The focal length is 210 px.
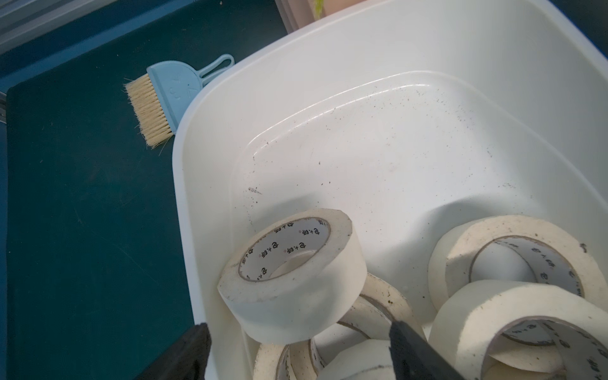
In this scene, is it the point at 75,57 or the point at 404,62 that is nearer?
the point at 404,62

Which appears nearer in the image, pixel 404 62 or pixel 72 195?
pixel 404 62

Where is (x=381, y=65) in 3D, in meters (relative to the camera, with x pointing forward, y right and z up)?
(0.225, 0.085, 0.133)

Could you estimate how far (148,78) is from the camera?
307 millimetres

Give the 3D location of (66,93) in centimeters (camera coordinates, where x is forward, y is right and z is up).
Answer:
(33.0, -36.5, 15.3)

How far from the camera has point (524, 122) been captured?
0.645 feet

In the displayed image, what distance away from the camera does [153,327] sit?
239 mm

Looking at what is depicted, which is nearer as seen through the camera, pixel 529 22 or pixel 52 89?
pixel 529 22

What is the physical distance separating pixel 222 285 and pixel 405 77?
0.907ft

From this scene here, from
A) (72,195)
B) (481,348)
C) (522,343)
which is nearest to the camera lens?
(481,348)

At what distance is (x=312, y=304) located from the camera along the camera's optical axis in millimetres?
127

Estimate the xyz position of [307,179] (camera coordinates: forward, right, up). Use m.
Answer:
(0.245, 0.007, 0.020)

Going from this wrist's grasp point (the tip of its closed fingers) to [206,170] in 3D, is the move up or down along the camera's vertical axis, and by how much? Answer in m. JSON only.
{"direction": "up", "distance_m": 0.075}

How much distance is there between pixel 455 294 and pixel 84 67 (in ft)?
1.841

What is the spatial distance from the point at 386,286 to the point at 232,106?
20.9 cm

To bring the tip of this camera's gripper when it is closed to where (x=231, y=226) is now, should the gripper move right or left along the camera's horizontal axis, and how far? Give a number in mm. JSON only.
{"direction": "left", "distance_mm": 72}

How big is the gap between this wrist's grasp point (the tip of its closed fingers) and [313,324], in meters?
0.040

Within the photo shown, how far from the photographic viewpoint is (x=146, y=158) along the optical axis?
0.935ft

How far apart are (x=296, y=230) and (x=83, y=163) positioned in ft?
1.084

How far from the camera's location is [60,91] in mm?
333

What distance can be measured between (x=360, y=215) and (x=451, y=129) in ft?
0.443

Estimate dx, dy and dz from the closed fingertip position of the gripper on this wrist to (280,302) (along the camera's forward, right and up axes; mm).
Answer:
(31, -12, -7)

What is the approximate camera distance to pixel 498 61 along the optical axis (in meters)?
0.198

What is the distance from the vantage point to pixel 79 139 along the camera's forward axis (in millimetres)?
309

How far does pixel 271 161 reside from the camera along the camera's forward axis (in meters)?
0.255

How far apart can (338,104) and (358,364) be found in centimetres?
23.5

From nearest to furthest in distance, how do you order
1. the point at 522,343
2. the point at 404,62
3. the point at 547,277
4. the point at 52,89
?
the point at 522,343 → the point at 547,277 → the point at 404,62 → the point at 52,89
